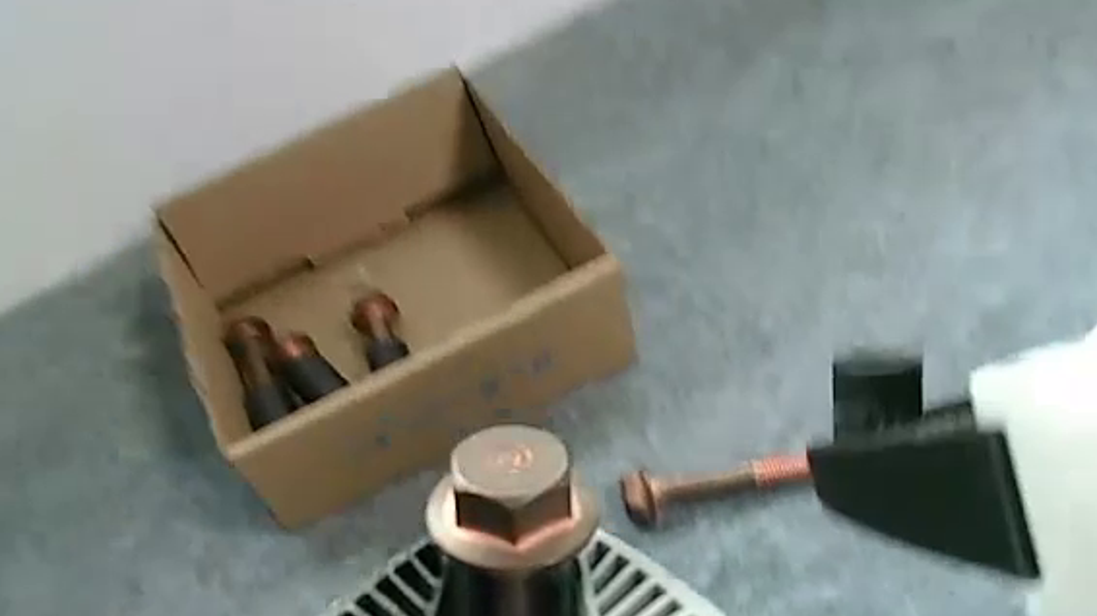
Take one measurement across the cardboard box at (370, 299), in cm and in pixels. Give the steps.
Real span ≈ 15.7 cm
Opposite edges: (194, 384), (568, 205)
Span in pixels = sqrt((568 - 194)^2 + (384 - 205)^2) = 415 px
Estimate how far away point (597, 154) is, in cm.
43.1
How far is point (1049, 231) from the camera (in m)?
0.352
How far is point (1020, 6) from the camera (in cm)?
44.1
